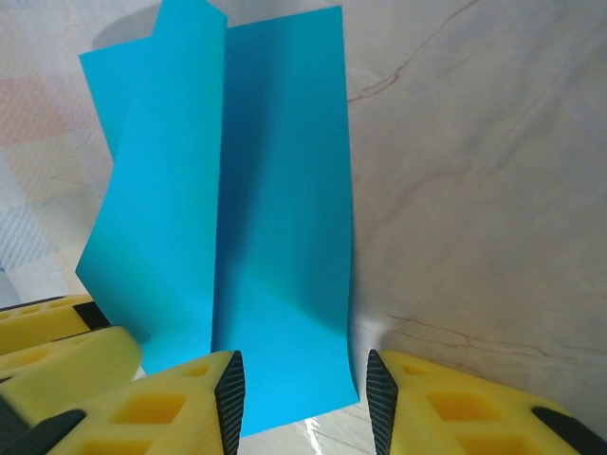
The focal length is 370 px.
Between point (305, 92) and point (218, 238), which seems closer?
point (305, 92)

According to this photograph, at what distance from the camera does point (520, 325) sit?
0.07 m

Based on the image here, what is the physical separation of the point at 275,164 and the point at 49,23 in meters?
0.11

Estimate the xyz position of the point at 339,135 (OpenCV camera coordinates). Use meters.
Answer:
(0.008, -0.019, 0.074)

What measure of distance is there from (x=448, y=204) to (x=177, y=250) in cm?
7.5

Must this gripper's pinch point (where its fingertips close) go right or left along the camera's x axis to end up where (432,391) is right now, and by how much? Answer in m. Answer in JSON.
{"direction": "right", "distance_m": 0.023}

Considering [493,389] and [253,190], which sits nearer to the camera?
[493,389]

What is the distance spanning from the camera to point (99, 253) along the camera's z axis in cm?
11.8

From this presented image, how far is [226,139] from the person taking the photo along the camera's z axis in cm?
9.3

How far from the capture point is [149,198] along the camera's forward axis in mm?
101

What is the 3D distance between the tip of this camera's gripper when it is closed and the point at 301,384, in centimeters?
2.8

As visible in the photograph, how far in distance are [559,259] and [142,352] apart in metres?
0.13

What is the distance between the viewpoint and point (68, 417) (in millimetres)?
61

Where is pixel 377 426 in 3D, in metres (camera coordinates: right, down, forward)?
(0.018, 0.045, 0.084)

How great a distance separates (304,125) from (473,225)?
3.8 cm

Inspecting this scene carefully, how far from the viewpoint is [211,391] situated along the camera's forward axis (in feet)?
0.23

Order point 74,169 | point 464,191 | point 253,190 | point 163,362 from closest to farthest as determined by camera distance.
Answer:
1. point 464,191
2. point 253,190
3. point 163,362
4. point 74,169

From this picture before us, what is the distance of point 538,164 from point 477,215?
0.01 metres

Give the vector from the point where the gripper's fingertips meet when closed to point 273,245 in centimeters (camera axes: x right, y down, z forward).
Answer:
(-0.8, -3.1, 0.5)

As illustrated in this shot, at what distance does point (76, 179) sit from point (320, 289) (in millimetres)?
150

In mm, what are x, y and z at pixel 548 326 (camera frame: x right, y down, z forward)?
(43, 17, 63)

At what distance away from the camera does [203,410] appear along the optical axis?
0.205ft

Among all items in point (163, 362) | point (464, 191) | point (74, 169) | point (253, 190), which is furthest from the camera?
point (74, 169)

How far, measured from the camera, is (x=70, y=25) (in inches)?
4.93

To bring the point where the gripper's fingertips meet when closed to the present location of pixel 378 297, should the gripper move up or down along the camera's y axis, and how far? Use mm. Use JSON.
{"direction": "up", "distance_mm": 19}

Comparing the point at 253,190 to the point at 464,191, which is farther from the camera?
the point at 253,190

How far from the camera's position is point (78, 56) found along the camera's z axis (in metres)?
0.13
